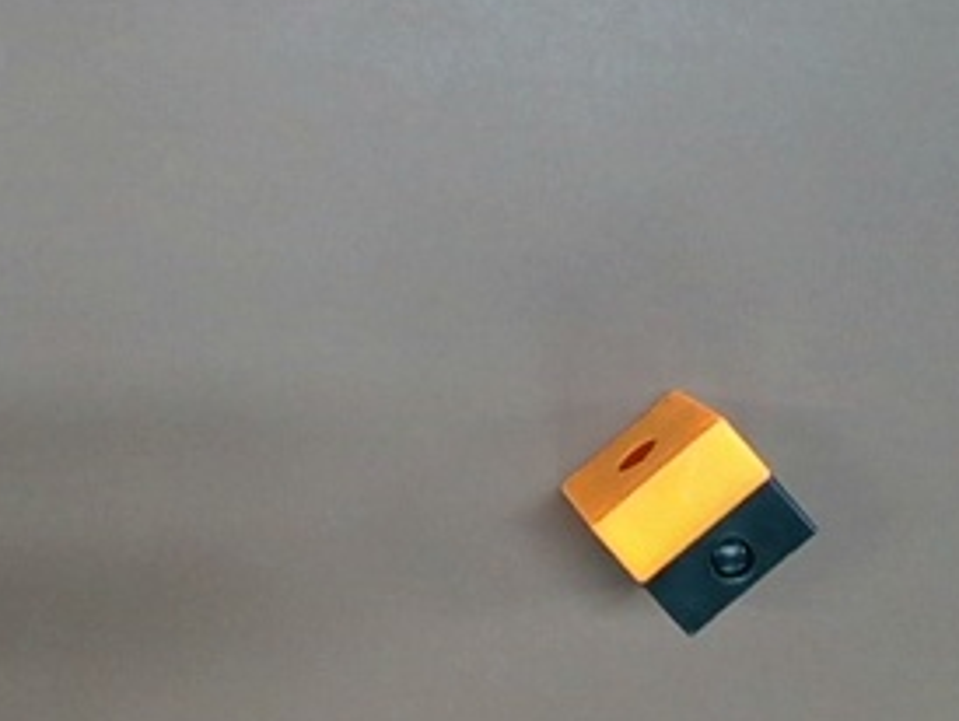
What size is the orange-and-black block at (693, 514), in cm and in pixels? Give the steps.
True span ≈ 8.6 cm
Opposite edges: (625, 433), (751, 583)
Span in the image = sqrt((751 - 625)^2 + (583 - 433)^2) = 196 px
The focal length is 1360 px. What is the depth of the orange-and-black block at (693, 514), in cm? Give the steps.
Depth = focal length * true span / span in the image = 1360 * 8.6 / 196 = 59.7 cm
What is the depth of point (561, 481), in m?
0.646
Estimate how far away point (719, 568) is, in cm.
57.3
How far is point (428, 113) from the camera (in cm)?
62.6
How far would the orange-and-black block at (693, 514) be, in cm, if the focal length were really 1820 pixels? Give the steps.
Depth = focal length * true span / span in the image = 1820 * 8.6 / 196 = 79.9 cm
